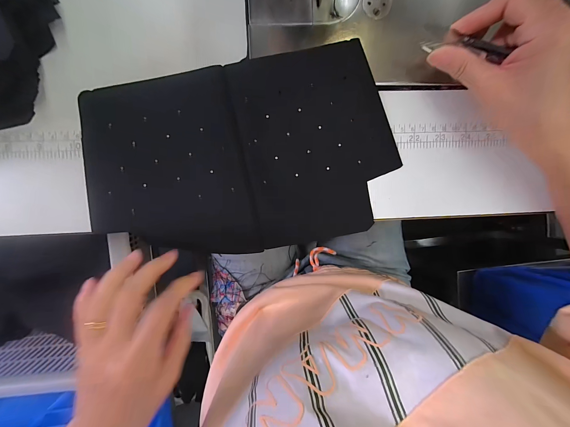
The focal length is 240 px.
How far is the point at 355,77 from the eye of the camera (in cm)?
22.0

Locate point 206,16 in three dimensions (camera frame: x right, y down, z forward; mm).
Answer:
(-69, -173, 213)

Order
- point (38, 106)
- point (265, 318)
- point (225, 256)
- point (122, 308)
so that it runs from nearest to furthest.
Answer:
point (122, 308), point (38, 106), point (265, 318), point (225, 256)

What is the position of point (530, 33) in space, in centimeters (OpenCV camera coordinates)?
(16.5, -12.1, 16.2)

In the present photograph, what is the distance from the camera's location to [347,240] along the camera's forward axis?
425mm

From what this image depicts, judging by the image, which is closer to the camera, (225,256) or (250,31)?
(250,31)

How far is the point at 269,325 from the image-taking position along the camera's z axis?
28.4 cm

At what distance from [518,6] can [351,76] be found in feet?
0.37

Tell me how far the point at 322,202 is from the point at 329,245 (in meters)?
0.21

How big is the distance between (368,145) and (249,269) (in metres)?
0.24

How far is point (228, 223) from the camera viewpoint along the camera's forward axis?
223 mm

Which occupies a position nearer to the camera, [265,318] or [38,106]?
[38,106]

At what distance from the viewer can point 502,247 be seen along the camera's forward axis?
81.4 cm

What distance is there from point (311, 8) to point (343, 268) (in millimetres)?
297

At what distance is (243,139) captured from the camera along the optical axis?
21.6cm

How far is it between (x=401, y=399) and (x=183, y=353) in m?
0.17

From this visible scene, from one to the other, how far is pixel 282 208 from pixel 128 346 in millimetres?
154

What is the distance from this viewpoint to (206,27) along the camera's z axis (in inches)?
8.40

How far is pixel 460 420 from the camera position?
150 millimetres

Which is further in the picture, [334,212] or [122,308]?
[334,212]

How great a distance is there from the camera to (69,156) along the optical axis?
0.685 ft

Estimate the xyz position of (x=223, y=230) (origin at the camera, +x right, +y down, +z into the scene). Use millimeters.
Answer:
(-57, 16, 222)

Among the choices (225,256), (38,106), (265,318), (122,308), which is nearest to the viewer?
(122,308)
